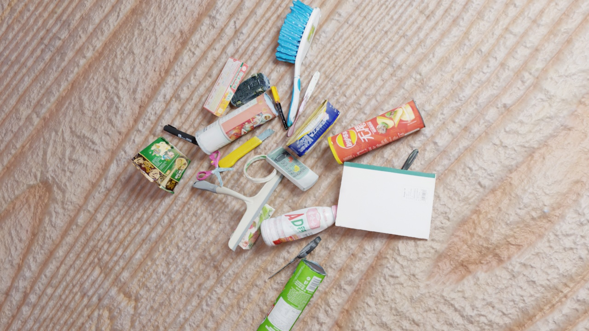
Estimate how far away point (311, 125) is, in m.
0.992
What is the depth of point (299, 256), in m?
0.998
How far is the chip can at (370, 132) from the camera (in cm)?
97.3
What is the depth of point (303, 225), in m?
0.974
